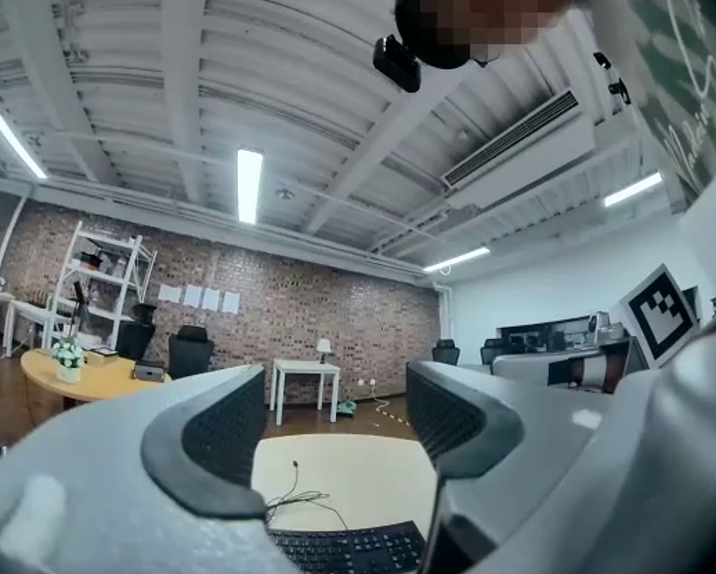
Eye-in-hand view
- Tell me whether the spot at pixel 357,90 is closer to the camera than the spot at pixel 347,209.
Options: Yes | No
- Yes
- hey which is further back, the spot at pixel 162,176 or the spot at pixel 467,287
Options: the spot at pixel 162,176 | the spot at pixel 467,287
- the spot at pixel 467,287
- quick q: the spot at pixel 478,205 under 5 meters from the cam?
Options: No | Yes
- Yes
- How far away does the spot at pixel 234,365 sit from the point where this was shot?
Options: 2.53 meters | 5.08 meters | 3.59 meters
- 2.53 meters
- Depth to the spot at pixel 300,277, please.
Options: 3.27 meters | 1.95 meters | 9.19 meters | 5.48 meters
- 3.27 meters
